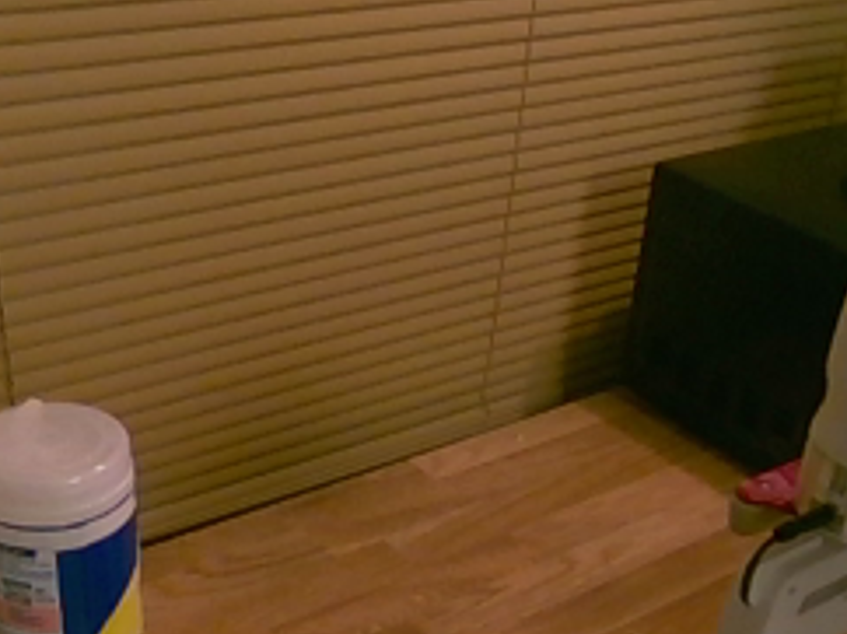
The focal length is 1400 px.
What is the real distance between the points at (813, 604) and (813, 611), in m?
0.004
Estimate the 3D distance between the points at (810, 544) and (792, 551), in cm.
1.5
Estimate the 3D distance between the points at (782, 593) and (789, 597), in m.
0.007
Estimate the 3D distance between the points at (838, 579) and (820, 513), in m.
0.047
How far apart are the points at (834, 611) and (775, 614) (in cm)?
6.2
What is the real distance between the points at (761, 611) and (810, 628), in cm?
4.9
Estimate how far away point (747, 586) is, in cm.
78.7
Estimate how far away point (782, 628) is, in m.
0.802
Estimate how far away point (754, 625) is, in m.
0.798
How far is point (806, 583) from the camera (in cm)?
79.3
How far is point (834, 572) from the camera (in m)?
0.808
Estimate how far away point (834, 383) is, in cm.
77.7
